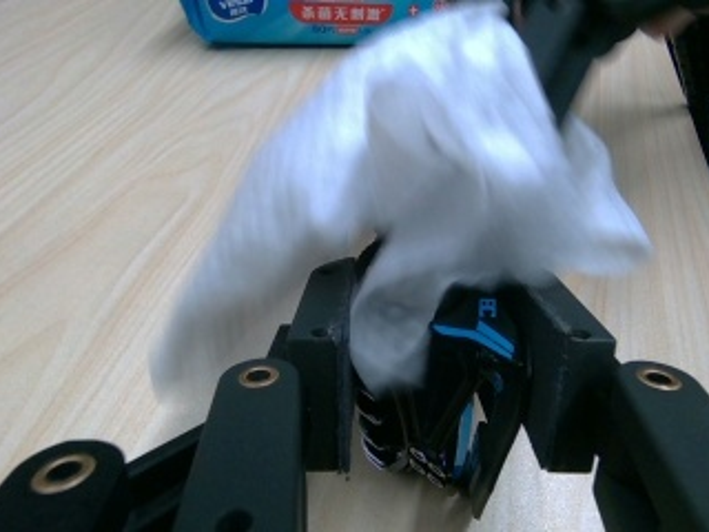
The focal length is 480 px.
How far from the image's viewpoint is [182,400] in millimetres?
146

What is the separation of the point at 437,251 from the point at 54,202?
203mm

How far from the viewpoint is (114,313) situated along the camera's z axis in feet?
0.565

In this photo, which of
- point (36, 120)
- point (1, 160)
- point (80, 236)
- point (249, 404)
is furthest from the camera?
point (36, 120)

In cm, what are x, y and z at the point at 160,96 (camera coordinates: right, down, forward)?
(-10.8, -9.4, 27.5)

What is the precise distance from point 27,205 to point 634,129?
0.292 m

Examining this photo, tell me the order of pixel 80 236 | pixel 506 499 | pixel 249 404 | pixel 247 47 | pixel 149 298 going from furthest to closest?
pixel 247 47 > pixel 80 236 > pixel 149 298 > pixel 506 499 > pixel 249 404

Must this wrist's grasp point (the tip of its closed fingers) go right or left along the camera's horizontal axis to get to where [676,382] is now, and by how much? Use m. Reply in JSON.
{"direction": "right", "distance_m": 0.026}

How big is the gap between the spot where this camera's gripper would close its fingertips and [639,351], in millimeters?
90

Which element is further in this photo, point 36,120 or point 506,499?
point 36,120

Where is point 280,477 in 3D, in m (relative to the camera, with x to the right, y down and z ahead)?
(-0.008, 0.022, 0.051)

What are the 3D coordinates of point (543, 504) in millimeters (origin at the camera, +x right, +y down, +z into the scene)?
(50, 63, 124)

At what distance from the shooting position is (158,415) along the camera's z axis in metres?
0.146

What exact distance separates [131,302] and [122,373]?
29 millimetres

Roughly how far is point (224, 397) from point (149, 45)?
1.064 feet

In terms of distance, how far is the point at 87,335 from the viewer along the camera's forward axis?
166 mm

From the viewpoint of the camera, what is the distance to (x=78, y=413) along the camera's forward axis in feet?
0.484

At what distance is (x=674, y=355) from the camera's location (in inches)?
5.98

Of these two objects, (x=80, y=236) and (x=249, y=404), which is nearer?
(x=249, y=404)

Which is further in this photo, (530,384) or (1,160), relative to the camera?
(1,160)

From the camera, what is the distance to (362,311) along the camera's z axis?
83mm

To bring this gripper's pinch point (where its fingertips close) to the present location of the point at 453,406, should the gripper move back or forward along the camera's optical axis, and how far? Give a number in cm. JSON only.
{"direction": "back", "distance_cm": 2.8}

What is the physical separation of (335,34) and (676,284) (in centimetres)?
23.7

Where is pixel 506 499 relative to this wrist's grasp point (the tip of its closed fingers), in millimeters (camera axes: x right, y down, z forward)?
(23, 55, 12)

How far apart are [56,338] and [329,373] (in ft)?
0.449

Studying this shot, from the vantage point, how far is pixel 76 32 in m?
0.336

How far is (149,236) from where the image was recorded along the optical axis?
199 millimetres
